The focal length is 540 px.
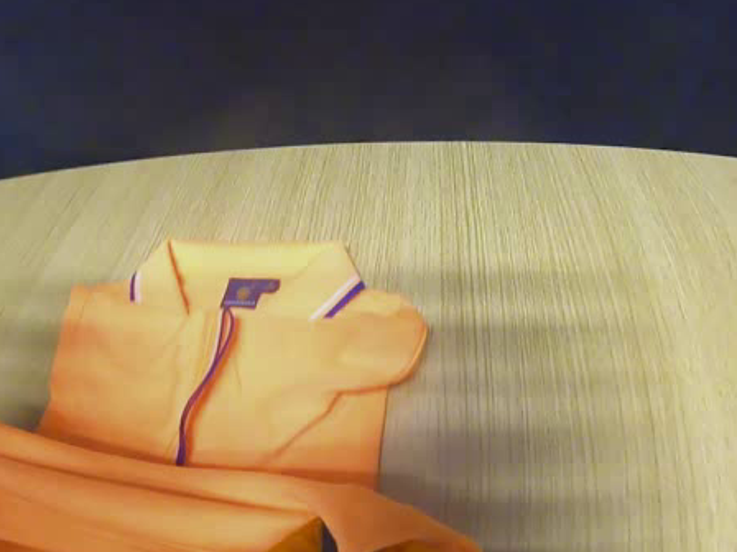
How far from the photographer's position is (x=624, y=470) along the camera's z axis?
245 mm

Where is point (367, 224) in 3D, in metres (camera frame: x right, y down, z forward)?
(0.000, -0.046, 0.410)

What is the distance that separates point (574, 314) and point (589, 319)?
11 millimetres

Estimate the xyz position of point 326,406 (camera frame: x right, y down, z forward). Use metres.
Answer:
(-0.023, 0.082, 0.284)

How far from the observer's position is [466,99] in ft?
1.407

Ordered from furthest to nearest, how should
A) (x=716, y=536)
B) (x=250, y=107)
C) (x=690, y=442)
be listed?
(x=250, y=107) → (x=690, y=442) → (x=716, y=536)

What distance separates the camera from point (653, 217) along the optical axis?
38.5 cm

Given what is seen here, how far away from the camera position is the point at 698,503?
221 mm

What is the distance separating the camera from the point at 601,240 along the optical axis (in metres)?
0.372

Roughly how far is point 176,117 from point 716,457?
1.753 feet

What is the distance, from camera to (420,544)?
12.5 cm

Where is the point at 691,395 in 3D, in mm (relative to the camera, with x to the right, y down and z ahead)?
(197, 78, 271)

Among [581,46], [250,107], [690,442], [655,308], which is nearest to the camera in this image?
[690,442]

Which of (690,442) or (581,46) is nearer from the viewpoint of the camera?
(690,442)

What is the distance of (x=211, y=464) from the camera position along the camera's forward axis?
26.1 cm

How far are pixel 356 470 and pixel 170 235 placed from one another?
0.281 meters

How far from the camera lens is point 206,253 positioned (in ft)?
1.288

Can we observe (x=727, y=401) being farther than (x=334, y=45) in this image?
No

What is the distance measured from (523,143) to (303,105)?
206mm

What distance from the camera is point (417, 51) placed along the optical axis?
390 millimetres

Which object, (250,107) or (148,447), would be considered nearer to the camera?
(148,447)

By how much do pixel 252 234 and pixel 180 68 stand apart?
0.187 metres

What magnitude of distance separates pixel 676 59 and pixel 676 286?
0.700 ft
